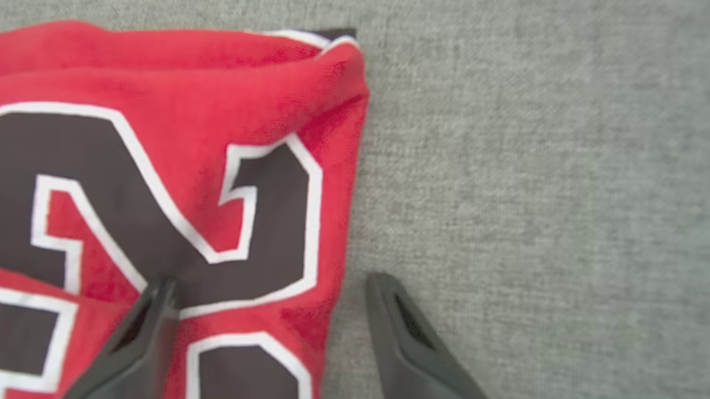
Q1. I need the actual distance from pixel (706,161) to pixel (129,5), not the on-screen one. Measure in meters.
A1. approx. 0.14 meters

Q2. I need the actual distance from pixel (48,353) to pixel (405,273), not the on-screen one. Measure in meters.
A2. approx. 0.07 meters

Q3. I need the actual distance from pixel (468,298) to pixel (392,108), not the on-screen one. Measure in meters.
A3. approx. 0.04 meters

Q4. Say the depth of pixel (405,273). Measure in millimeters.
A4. approx. 97 millimeters

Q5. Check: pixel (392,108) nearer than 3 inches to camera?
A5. no

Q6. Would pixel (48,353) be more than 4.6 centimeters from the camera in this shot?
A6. yes

